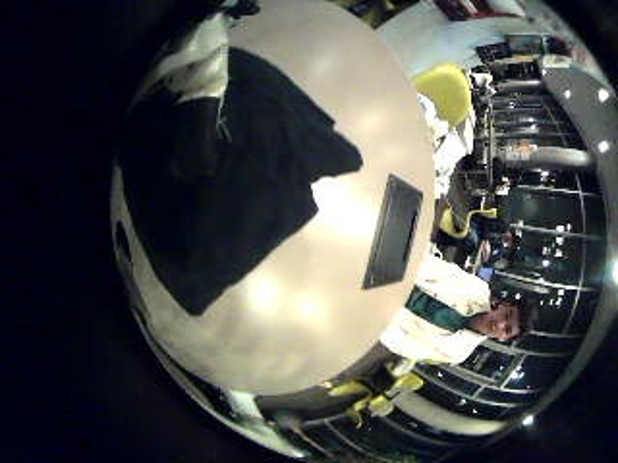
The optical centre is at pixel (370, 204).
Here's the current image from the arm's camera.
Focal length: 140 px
> How far is the surface at (x=447, y=95) away from the surface at (x=477, y=122)?
(A) 508.9 cm (B) 810.6 cm
A
> i need the depth for the surface at (x=477, y=122)
(A) 121.3 cm (B) 211.6 cm (C) 369.3 cm (D) 644.4 cm
C
> i need the depth for the surface at (x=479, y=313)
(A) 46.9 cm (B) 94.3 cm
A
> Is the surface at (x=476, y=132) less than 300 cm away from where the picture was taken?
(A) No (B) Yes
A
> What's the depth to the surface at (x=412, y=197)?
(A) 70.7 cm (B) 15.2 cm (C) 32.8 cm (D) 7.1 cm
C
> Relative to the camera, is the surface at (x=447, y=95) nearer than the surface at (x=284, y=288)?
(A) No (B) Yes
A
> Camera distance of the surface at (x=333, y=280)?
(A) 15.1 cm (B) 30.7 cm (C) 10.6 cm (D) 21.5 cm
D
> What's the distance between the surface at (x=479, y=313) and the surface at (x=412, y=197)?
(A) 22.8 cm (B) 39.8 cm (C) 69.6 cm (D) 121.8 cm
C
